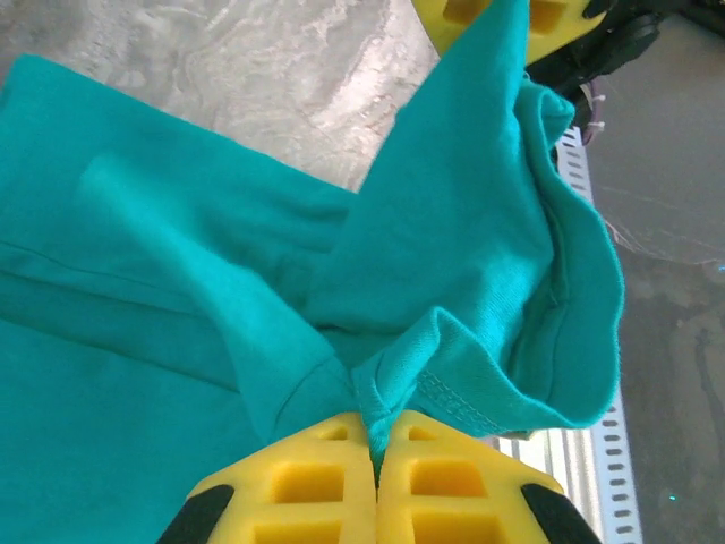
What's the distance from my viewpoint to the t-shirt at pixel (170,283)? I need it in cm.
23.6
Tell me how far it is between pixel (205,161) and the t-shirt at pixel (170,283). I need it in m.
0.077
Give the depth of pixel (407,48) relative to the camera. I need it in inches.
14.3
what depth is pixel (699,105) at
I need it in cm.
54.1
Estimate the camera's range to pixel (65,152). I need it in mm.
236
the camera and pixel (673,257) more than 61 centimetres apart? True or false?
False
